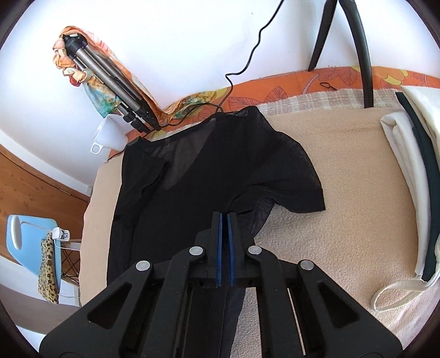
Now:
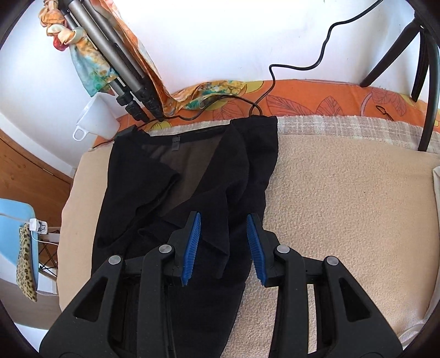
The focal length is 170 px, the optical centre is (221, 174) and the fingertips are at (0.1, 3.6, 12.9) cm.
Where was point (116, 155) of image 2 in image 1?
[126, 160]
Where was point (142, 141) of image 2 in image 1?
[145, 146]
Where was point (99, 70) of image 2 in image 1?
[107, 98]
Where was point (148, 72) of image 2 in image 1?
[142, 95]
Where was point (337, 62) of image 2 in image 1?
[280, 57]
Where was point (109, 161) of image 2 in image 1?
[123, 165]
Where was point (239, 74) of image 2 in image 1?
[209, 86]
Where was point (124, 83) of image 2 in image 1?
[127, 105]
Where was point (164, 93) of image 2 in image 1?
[158, 109]
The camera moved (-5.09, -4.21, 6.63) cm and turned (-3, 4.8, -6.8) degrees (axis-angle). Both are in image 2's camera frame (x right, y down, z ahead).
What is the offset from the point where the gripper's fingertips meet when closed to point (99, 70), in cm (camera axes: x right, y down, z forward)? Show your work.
Same point in image 1: (107, 98)
Lens distortion: too large to triangulate
Depth by eye ≈ 15.1 cm
Right of the camera ≈ -16.4 cm
Down from the camera ≈ -14.0 cm
From the fingertips = (right, down, depth) - fingertips = (-16.4, -14.0, 15.1) - (0.1, 3.6, 12.9) = (-16.5, -17.6, 2.2) cm
Between the fingers? no
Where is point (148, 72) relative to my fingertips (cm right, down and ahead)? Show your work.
Same point in image 1: (142, 95)
Lens distortion: too large to triangulate
Depth by eye ≈ 18.5 cm
Right of the camera ≈ -10.0 cm
Down from the camera ≈ -14.0 cm
From the fingertips = (right, down, depth) - fingertips = (-10.0, -14.0, 18.5) - (0.1, 3.6, 12.9) = (-10.1, -17.6, 5.6) cm
Between the fingers? no
